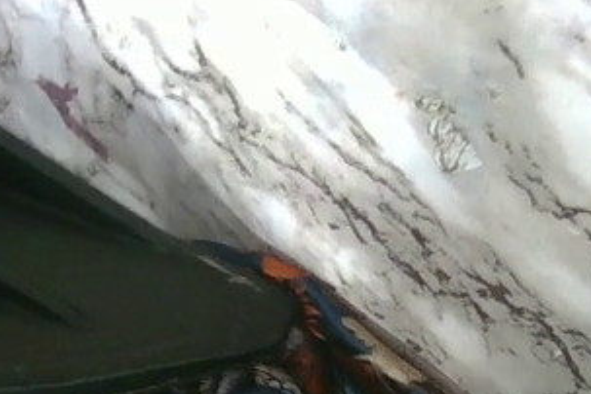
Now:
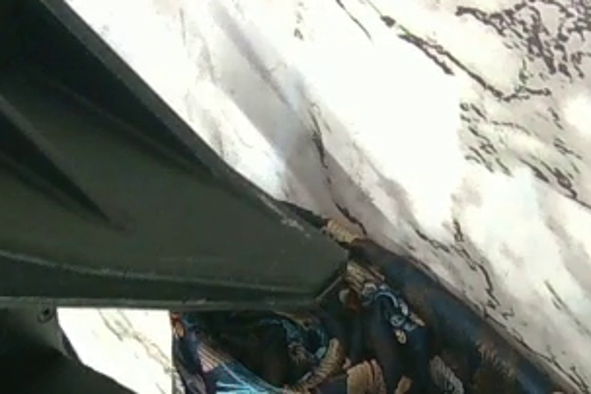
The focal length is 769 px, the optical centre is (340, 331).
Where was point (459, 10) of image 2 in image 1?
out of view
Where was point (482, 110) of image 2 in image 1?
out of view
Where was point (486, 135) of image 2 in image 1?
out of view
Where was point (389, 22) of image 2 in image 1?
out of view
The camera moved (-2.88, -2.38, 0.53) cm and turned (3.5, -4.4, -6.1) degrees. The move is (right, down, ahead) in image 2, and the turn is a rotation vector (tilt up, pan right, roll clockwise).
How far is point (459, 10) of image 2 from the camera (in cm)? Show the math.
In image 1: out of view, so can't triangulate
Depth ≈ 11.1 cm
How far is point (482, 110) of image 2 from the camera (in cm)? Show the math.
In image 1: out of view, so can't triangulate
Depth ≈ 11.5 cm
